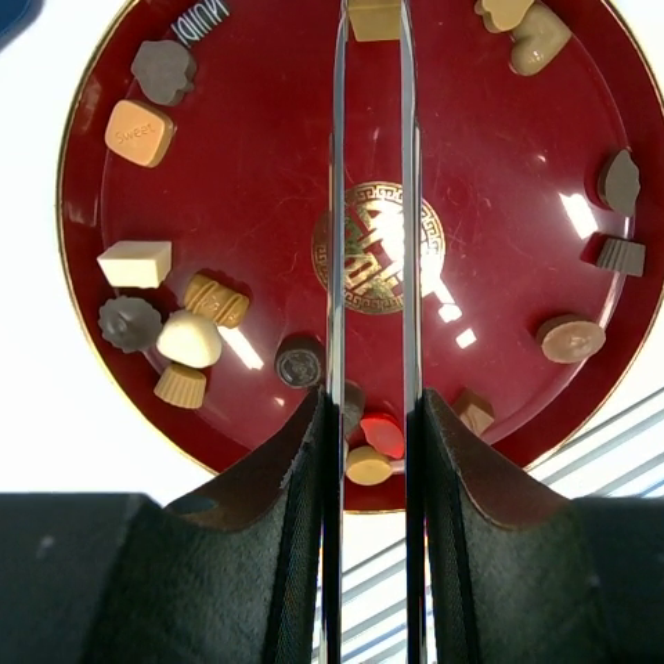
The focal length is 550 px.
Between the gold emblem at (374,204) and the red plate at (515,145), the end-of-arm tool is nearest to the gold emblem.
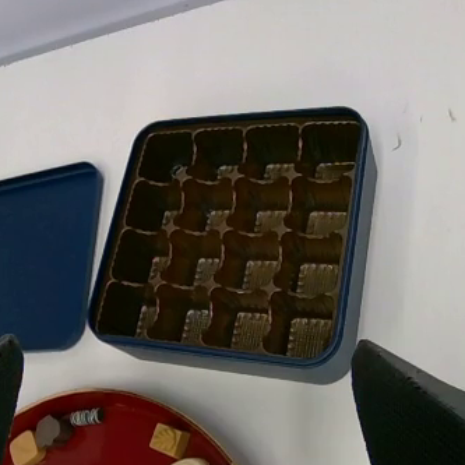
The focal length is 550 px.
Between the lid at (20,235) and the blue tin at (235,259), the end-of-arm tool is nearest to the blue tin.
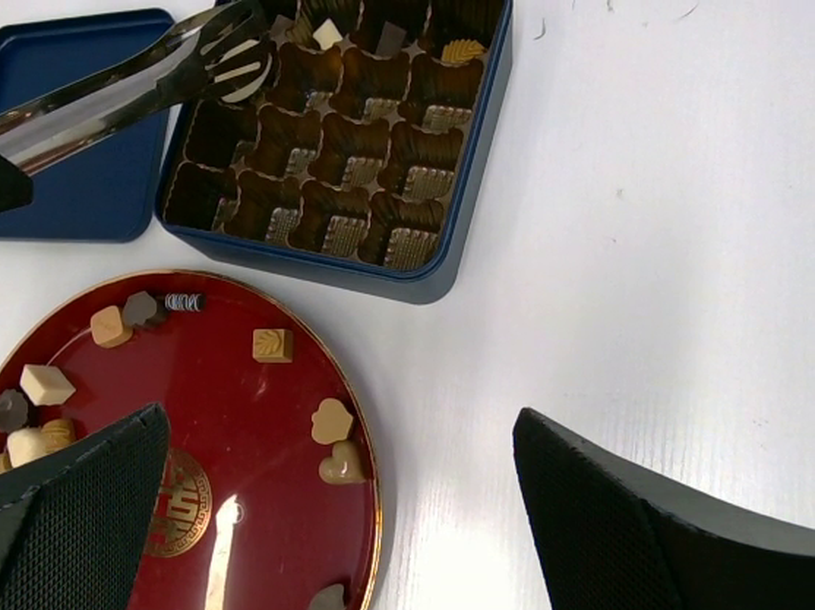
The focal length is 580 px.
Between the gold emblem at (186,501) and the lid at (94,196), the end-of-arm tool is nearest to the gold emblem.
